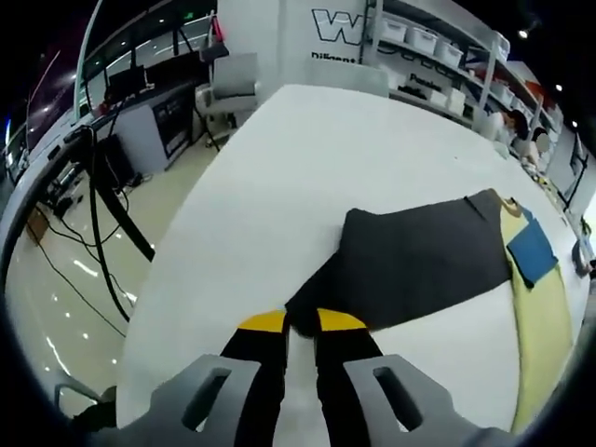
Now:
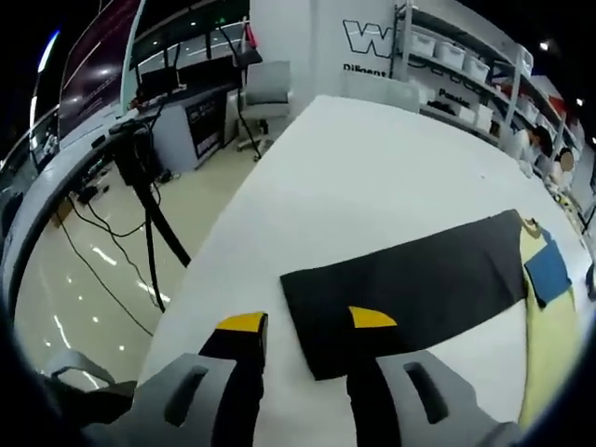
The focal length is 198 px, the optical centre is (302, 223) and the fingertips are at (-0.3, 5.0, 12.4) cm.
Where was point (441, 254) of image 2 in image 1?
[418, 235]
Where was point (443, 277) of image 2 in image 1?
[422, 259]
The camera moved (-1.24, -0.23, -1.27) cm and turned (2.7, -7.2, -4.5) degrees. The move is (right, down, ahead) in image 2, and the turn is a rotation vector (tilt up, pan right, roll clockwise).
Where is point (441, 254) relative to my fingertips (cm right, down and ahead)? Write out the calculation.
Same point in image 1: (418, 235)
Lens distortion: too large to triangulate
Estimated depth ≈ 17.1 cm
Right of the camera ≈ 14.9 cm
Down from the camera ≈ 3.4 cm
Offset = (right, down, depth) - fingertips = (14.9, 3.4, 17.1) - (-0.3, 5.0, 12.4) = (15.2, -1.6, 4.7) cm
If I closed now, would that point be between the fingertips? no
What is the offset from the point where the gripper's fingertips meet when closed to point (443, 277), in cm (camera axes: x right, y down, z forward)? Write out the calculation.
Same point in image 1: (422, 259)
Lens distortion: too large to triangulate
Estimated depth ≈ 15.2 cm
Right of the camera ≈ 13.9 cm
Down from the camera ≈ 5.3 cm
Offset = (right, down, depth) - fingertips = (13.9, 5.3, 15.2) - (-0.3, 5.0, 12.4) = (14.2, 0.3, 2.8) cm
If I closed now, would that point be between the fingertips? no
